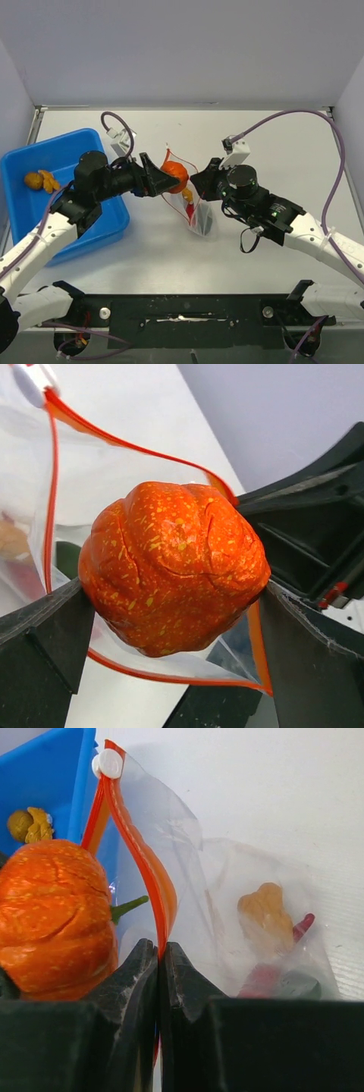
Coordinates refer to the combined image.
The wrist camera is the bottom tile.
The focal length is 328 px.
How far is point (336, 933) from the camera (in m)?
0.334
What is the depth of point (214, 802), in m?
0.459
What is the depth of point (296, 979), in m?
0.326
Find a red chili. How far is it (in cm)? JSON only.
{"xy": [300, 926], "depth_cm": 34.6}
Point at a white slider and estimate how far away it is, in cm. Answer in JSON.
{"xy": [108, 764], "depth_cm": 16.3}
